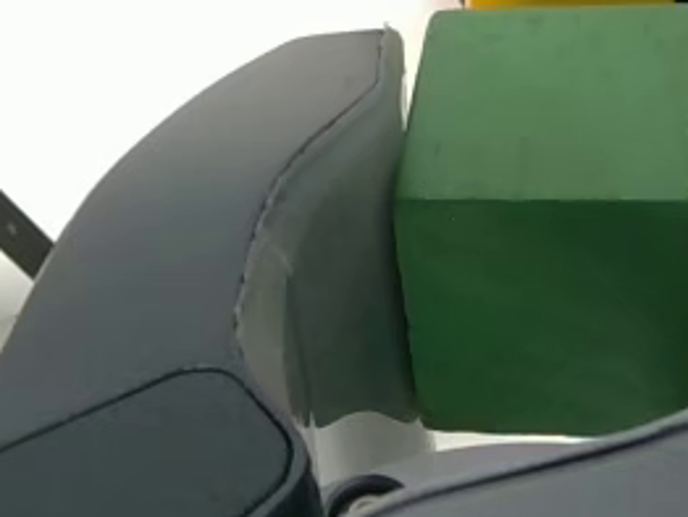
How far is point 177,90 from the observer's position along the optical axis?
0.316 metres

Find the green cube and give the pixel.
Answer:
(584, 219)

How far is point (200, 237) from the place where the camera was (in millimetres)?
88

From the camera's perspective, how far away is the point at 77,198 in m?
0.350

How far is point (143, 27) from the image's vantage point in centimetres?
30.1

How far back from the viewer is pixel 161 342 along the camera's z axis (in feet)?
0.261

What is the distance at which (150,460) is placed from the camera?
0.072 m

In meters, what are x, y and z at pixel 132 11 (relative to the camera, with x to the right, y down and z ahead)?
(-0.062, -0.072, 0.298)

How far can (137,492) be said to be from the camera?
0.070m

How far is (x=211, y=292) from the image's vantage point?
3.25 inches

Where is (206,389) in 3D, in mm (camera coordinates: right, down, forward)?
(-10, 9, 76)
